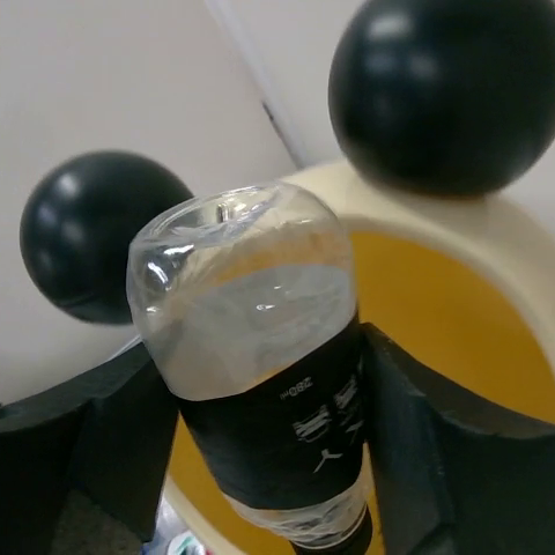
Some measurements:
forward reach from the gripper tips to the black ball ear at [89, 207]:
0.043m
the black ball ear at [89, 207] left or right of hand:
left
measured fingertip distance to the bottle at [241, 283]:
0.050m
